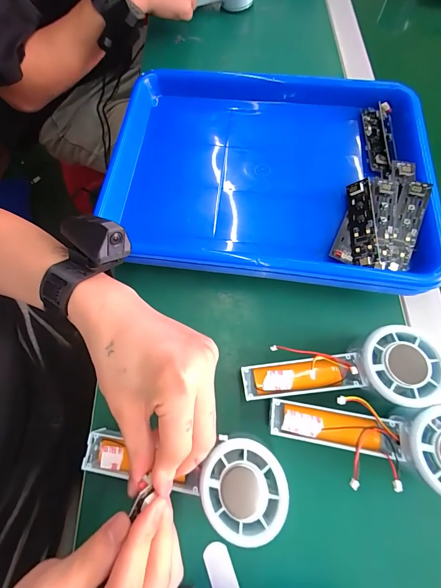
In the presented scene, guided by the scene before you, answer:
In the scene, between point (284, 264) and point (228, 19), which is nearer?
point (284, 264)

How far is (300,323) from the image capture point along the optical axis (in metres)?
0.325

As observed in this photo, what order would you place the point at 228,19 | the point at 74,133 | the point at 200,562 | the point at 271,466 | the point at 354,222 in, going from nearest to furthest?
the point at 271,466 < the point at 200,562 < the point at 354,222 < the point at 228,19 < the point at 74,133

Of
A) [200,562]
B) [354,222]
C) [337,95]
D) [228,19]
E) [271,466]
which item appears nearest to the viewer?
[271,466]

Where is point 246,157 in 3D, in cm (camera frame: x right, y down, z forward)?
(2.9, -16.3, 33.6)

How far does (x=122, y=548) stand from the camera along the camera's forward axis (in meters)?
0.203

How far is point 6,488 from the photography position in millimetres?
321

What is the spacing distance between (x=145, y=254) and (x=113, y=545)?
19.9 centimetres

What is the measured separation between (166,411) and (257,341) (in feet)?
0.481

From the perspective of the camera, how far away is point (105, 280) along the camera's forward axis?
0.252 metres

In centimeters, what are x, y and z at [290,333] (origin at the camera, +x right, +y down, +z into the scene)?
(6.7, 3.2, 32.3)

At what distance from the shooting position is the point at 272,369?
0.284 metres

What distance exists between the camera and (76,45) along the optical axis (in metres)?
0.341

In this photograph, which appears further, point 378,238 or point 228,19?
point 228,19

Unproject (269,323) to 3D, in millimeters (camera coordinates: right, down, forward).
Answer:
(47, 23, 326)

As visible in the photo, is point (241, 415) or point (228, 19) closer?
point (241, 415)

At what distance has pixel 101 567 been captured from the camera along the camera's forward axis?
0.201m

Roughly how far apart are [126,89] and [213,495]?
0.716 metres

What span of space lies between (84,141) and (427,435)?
0.690m

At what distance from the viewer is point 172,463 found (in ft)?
0.668

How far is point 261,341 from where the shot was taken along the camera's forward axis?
0.320 meters

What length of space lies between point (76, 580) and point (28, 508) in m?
0.174

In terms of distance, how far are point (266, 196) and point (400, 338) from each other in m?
0.177
